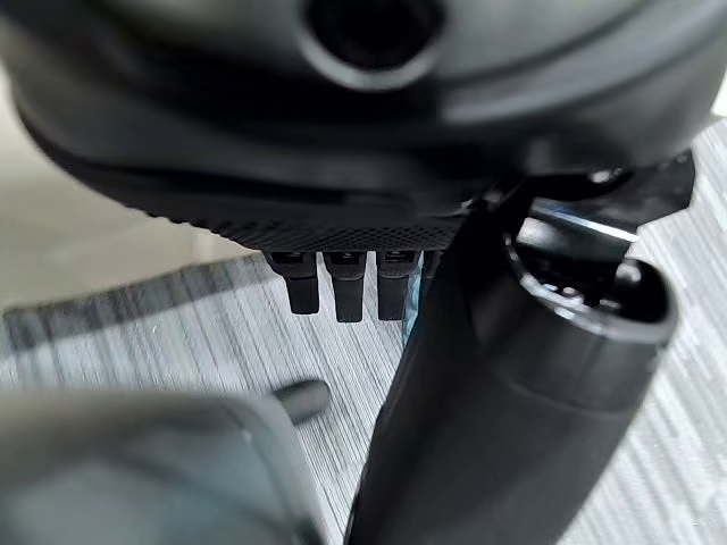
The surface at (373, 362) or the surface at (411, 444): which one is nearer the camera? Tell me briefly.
The surface at (411, 444) is closest.

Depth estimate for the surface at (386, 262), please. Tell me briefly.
12.4 cm, roughly.

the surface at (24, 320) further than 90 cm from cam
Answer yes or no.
no

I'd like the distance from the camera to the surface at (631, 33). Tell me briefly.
The camera is 4.1 cm from the surface at (631, 33).

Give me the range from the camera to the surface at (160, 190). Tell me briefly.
The depth is 6.3 cm.

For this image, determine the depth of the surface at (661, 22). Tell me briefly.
Looks like 4.0 cm.

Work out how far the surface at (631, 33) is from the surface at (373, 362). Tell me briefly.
62.3 cm

